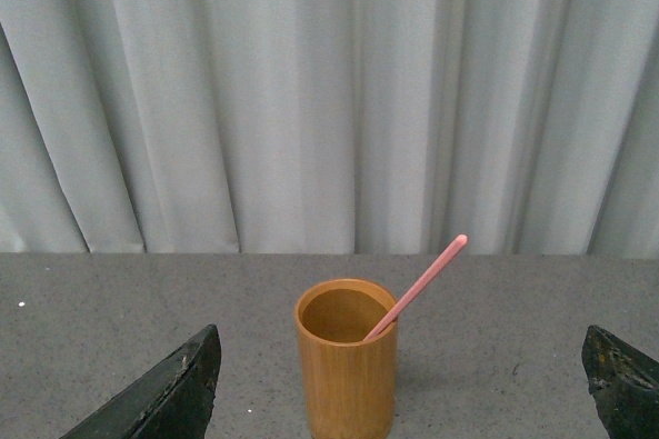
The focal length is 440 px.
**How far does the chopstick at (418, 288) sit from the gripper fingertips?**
I'd put it at 8 inches.

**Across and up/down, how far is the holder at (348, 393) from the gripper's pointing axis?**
To line the gripper up with the holder at (348, 393) in its own frame, it should move 1 inch left and 8 inches down.

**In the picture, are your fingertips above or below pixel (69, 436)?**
The fingertips appear above pixel (69, 436) in the picture.

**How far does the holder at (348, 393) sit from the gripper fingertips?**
I'd put it at 10 inches.

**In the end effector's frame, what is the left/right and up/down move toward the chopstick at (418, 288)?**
Move the gripper 1 inch to the right and 4 inches down.

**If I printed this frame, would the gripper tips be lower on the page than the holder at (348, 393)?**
No.

